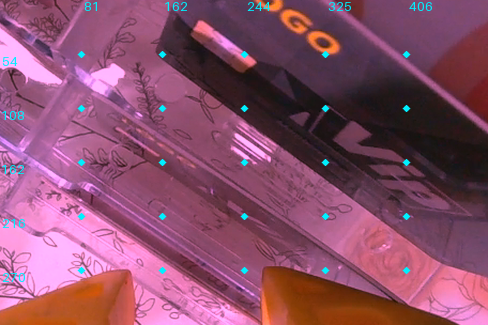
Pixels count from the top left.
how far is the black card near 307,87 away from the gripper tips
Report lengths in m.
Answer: 0.054
